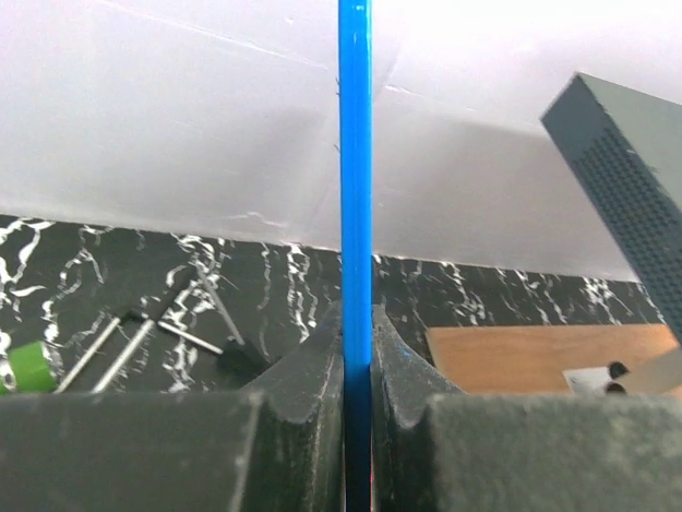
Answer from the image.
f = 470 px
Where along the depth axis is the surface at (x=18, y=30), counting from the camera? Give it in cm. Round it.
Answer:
33 centimetres
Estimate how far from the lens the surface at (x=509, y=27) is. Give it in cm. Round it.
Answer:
36 centimetres
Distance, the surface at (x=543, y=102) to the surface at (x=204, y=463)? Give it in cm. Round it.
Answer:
47 centimetres
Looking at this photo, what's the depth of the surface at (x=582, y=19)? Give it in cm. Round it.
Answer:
36 centimetres
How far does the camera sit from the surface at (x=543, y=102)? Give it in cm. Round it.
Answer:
43 centimetres
